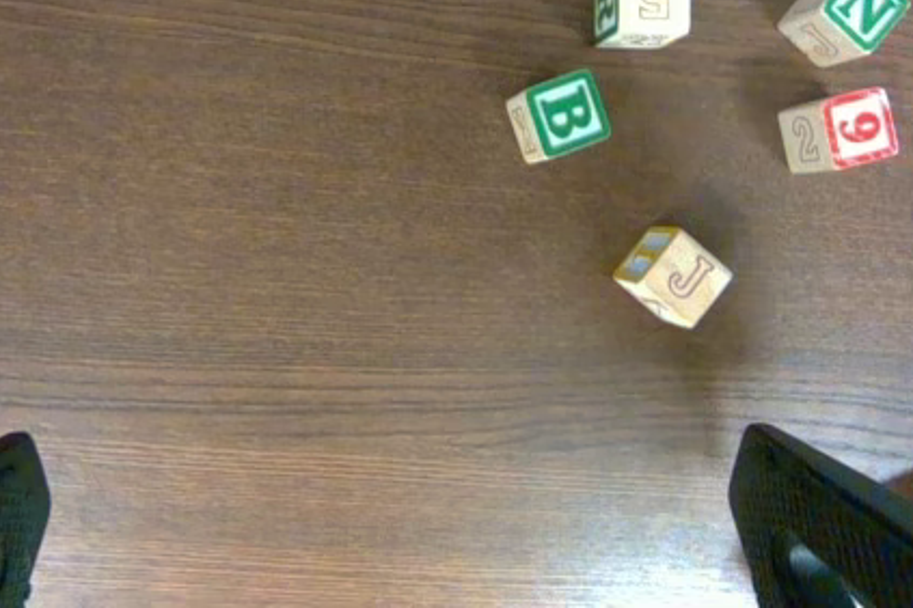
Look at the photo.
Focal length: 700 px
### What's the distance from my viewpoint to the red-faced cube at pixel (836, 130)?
Depth: 294 millimetres.

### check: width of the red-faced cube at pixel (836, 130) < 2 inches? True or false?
True

